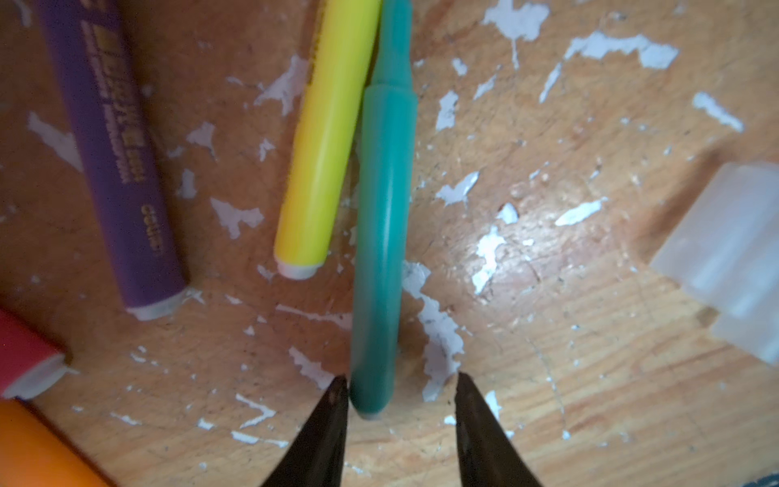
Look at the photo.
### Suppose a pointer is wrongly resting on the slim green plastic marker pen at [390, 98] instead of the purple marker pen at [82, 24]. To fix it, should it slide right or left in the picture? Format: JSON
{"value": "left"}

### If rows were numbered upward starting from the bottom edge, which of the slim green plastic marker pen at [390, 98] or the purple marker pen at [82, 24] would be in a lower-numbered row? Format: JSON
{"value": "the slim green plastic marker pen"}

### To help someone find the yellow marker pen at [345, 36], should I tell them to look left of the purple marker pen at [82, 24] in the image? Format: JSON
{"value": "no"}

